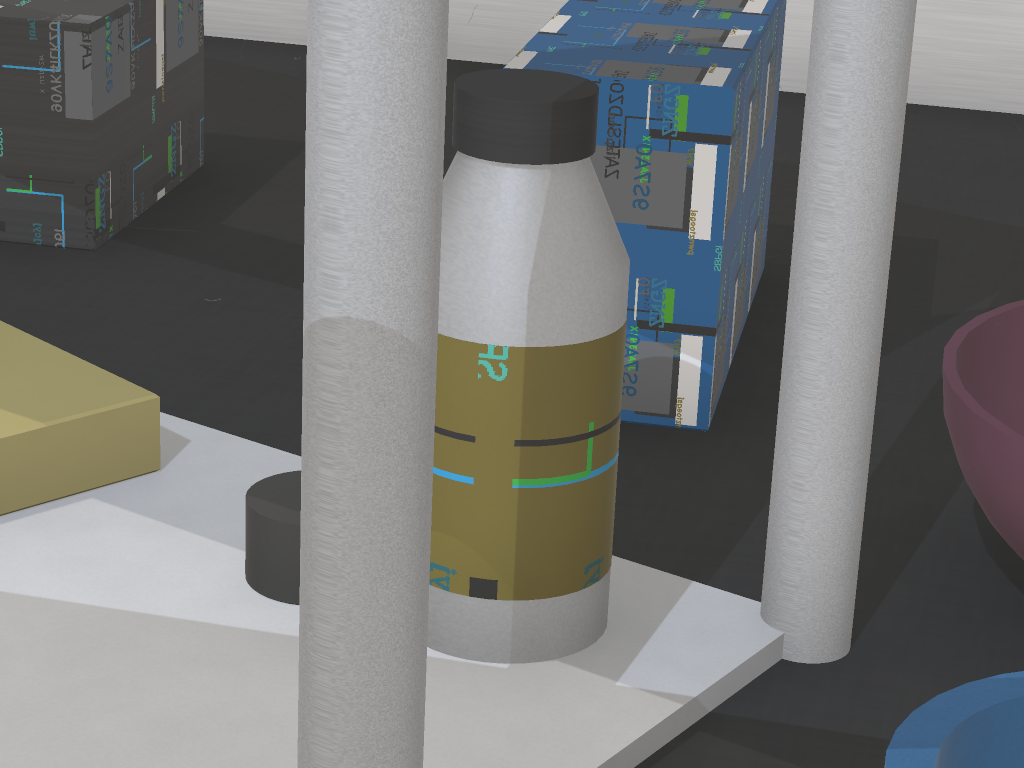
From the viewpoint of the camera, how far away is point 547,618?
503 mm

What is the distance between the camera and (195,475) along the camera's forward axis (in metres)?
0.59

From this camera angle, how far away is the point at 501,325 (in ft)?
1.57

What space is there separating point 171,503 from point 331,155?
24.6cm

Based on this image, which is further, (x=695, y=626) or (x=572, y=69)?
(x=572, y=69)

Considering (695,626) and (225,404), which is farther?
(225,404)

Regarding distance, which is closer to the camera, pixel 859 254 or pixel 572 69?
pixel 859 254

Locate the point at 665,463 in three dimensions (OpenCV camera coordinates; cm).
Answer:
(4.1, 2.1, 63.4)

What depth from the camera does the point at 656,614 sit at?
1.741 feet

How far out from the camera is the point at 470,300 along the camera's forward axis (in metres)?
0.48

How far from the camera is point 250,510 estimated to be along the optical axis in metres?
0.53

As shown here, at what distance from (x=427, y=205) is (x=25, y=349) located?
0.29 meters

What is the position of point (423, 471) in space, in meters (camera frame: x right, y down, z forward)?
(-0.014, 0.014, 0.369)

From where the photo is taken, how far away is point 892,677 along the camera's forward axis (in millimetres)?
521

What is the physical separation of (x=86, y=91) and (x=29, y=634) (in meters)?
0.30

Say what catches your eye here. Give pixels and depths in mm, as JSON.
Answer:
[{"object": "bottle", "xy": [525, 374], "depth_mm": 482}]

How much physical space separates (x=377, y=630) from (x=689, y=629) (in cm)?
16.4

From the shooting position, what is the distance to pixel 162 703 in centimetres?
48.1
